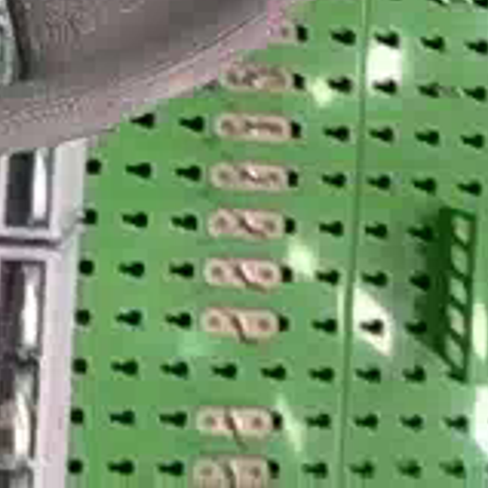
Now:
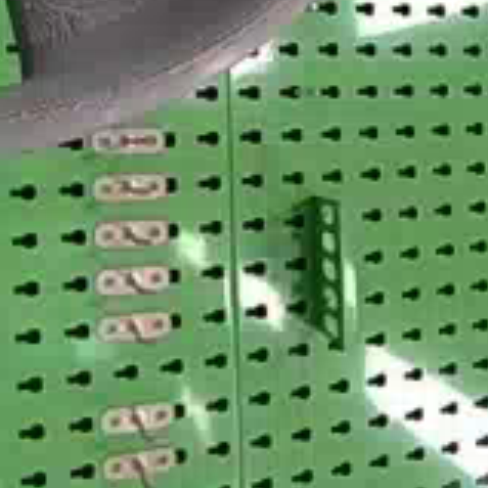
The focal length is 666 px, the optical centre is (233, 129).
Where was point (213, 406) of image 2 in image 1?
[314, 422]
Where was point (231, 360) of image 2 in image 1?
[339, 375]
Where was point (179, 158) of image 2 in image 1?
[304, 150]
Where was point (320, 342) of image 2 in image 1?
[439, 370]
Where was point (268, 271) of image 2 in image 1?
[389, 284]
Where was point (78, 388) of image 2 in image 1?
[174, 379]
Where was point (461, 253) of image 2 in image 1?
out of view
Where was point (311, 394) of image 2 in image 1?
[423, 426]
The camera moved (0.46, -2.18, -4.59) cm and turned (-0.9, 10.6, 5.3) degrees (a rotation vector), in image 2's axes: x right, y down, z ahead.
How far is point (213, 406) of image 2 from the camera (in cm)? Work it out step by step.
In image 1: (314, 422)
Lens distortion: small
With the camera's turn undone = (314, 422) rotated by (0.9, -10.6, -5.3) degrees = (216, 404)
Parallax in x = 216 - 213 = 3 px, too small to triangulate
Depth ≈ 73.2 cm
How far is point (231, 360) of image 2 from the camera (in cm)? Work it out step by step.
In image 1: (339, 375)
Lens distortion: small
With the camera's turn undone = (339, 375) rotated by (0.9, -10.6, -5.3) degrees = (236, 355)
Parallax in x = 236 - 231 = 5 px, too small to triangulate
Depth ≈ 73.2 cm
